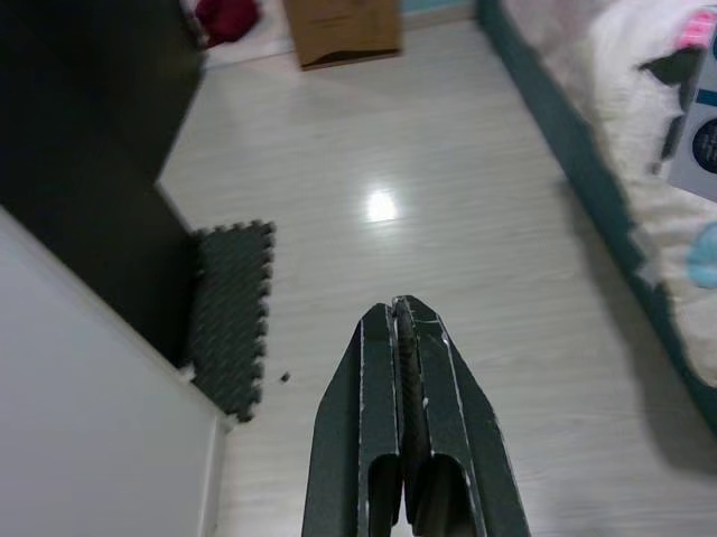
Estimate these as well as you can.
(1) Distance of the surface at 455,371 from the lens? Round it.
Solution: roughly 8 centimetres
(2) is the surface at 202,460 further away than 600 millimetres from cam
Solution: yep
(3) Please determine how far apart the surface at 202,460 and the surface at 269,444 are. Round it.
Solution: roughly 12 centimetres
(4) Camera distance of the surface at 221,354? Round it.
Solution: roughly 96 centimetres
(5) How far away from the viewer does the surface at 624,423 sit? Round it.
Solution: roughly 79 centimetres
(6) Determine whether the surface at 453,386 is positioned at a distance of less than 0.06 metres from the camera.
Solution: nope
